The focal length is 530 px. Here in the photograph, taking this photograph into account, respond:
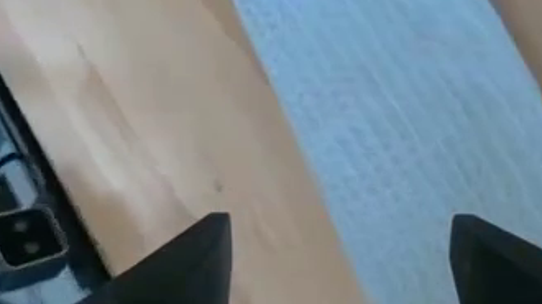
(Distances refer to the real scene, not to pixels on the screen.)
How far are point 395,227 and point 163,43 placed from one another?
7.16 inches

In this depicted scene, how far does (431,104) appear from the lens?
189 mm

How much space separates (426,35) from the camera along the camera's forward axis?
0.611 feet

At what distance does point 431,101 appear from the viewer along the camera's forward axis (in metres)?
0.189

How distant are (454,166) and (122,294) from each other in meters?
0.144

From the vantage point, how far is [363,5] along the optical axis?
20.2cm

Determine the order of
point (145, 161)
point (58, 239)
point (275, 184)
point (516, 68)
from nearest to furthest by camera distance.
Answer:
point (516, 68) → point (275, 184) → point (145, 161) → point (58, 239)

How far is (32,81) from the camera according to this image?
0.417 meters

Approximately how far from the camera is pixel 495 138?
17.4 cm

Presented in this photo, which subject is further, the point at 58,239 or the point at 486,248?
the point at 58,239

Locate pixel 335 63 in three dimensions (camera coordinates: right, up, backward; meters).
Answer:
(0.027, 0.036, -0.215)

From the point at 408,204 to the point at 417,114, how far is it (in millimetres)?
35

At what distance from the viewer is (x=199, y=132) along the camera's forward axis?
305mm

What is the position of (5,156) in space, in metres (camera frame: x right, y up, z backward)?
(-0.208, -0.004, -0.432)

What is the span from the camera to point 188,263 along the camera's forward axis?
0.260 feet

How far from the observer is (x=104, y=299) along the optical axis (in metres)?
0.069

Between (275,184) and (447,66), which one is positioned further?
(275,184)

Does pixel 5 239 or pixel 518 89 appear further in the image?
pixel 5 239

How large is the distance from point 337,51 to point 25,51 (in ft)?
0.983

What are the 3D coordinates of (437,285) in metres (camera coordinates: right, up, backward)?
(0.063, -0.050, -0.197)

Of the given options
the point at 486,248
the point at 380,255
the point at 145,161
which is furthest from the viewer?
the point at 145,161

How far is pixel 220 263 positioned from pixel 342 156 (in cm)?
13.4

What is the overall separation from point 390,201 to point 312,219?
0.202ft
